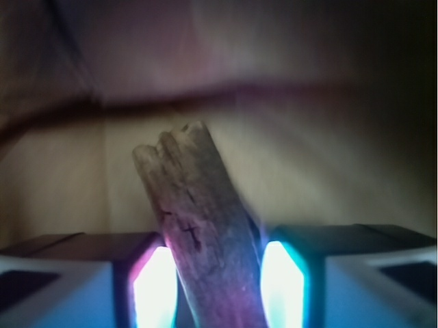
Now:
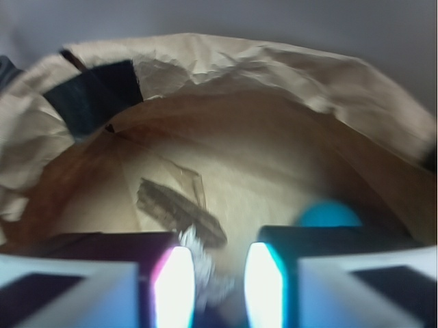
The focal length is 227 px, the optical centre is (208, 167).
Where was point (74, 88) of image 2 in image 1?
moved
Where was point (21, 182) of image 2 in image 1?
out of view
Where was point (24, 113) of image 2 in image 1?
out of view
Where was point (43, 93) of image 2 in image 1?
out of view
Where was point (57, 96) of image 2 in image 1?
moved
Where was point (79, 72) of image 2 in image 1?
out of view
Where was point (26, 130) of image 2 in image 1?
out of view
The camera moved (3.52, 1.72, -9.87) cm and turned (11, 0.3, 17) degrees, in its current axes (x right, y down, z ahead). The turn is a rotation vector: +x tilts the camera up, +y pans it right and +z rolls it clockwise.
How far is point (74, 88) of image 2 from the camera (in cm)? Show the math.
Match in image 1: it moved, so can't triangulate
Estimated depth ~ 8.9 cm
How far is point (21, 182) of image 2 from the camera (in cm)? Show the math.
Match in image 1: out of view, so can't triangulate
Estimated depth ~ 9.5 cm
